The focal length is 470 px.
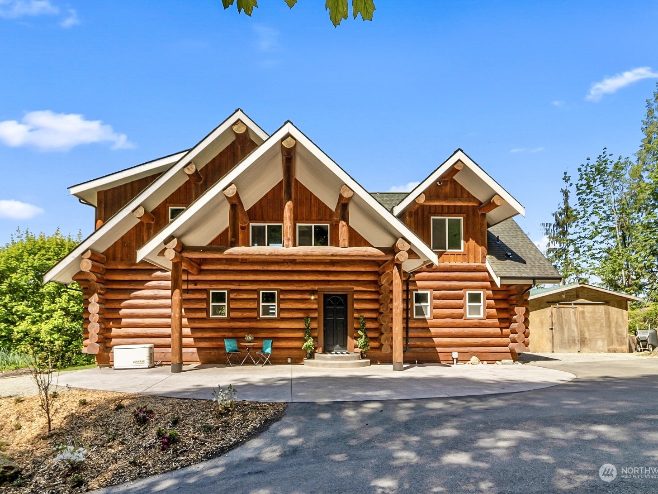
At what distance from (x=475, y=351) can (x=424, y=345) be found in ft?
6.04

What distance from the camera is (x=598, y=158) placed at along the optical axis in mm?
36763

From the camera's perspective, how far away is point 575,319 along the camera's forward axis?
2285cm

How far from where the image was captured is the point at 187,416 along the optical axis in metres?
7.80

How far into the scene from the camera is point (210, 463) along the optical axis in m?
6.16

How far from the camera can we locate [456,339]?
16.7m

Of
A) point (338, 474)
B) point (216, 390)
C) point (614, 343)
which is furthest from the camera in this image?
point (614, 343)

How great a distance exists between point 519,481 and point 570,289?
1993 cm

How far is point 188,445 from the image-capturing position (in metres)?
6.76

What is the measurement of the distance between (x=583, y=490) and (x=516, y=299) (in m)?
12.1

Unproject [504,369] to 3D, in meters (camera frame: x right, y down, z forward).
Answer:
(5.35, 3.76, 14.67)

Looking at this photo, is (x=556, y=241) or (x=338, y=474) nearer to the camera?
(x=338, y=474)

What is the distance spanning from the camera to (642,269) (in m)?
32.3

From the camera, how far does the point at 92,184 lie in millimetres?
15315

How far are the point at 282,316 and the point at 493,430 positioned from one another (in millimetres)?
9536

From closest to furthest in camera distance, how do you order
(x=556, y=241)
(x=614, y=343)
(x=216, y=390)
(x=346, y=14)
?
(x=346, y=14) < (x=216, y=390) < (x=614, y=343) < (x=556, y=241)

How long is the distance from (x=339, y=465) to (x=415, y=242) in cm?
814

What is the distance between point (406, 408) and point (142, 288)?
34.5 ft

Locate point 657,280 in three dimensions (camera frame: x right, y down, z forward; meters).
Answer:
(21.48, 2.19, 31.75)

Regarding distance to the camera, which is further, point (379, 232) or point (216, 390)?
point (379, 232)

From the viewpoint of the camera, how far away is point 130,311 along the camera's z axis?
50.8 feet

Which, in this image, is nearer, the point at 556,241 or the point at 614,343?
the point at 614,343

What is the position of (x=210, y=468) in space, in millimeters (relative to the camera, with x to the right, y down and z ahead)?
(-1526, 2837, 5980)
